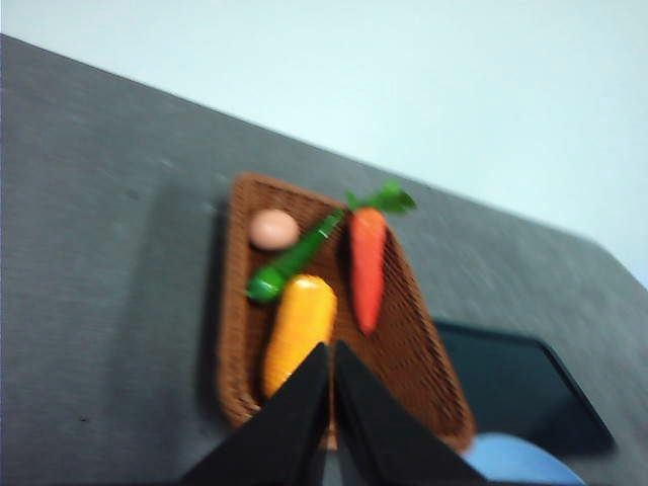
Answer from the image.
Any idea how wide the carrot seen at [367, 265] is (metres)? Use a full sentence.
The estimated width of the carrot seen at [367, 265] is 0.034 metres.
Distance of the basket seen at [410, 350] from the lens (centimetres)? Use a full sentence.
The estimated depth of the basket seen at [410, 350] from the camera is 41.8 centimetres.
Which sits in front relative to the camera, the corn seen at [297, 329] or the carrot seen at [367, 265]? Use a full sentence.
Of the corn seen at [297, 329] and the carrot seen at [367, 265], the camera is closer to the corn.
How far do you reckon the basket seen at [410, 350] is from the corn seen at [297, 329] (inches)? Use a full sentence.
The 3D distance between the basket seen at [410, 350] and the corn seen at [297, 329] comes to 4.7 inches.
